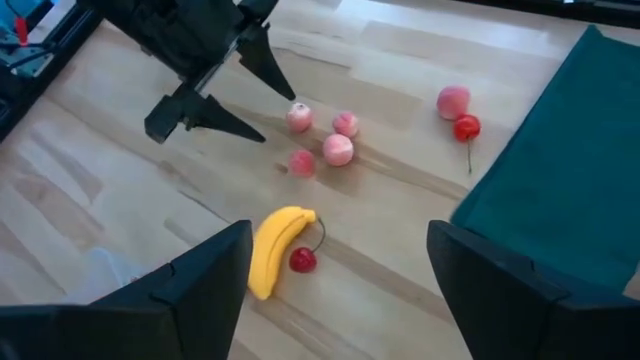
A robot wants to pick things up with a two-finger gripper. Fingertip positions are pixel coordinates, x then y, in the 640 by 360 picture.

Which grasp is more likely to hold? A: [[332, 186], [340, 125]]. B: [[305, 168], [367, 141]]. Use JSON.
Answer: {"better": "A", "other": "blocked"}

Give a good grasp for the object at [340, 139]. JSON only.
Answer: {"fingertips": [[318, 166], [361, 143]]}

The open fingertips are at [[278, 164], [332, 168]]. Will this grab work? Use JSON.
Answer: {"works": false, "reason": "blocked"}

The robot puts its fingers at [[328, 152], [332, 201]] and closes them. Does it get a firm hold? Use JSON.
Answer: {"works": false, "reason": "misses"}

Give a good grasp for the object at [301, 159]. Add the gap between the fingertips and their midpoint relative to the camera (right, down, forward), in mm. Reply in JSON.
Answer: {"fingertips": [[303, 144], [305, 191]], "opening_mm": 56, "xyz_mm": [-17, -13, 357]}

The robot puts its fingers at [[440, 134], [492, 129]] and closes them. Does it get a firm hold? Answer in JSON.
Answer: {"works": true}

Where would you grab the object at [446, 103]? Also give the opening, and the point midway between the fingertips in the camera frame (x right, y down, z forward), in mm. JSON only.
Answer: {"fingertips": [[420, 114], [486, 97]], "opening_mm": 66, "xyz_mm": [136, -74, 332]}

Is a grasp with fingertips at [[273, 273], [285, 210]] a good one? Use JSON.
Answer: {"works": false, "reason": "finger_hits_object"}

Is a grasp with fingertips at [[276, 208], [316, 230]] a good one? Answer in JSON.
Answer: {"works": true}

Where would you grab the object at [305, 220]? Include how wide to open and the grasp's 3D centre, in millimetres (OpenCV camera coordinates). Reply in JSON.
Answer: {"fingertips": [[255, 226], [305, 256]], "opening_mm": 65, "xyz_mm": [-41, 63, 331]}

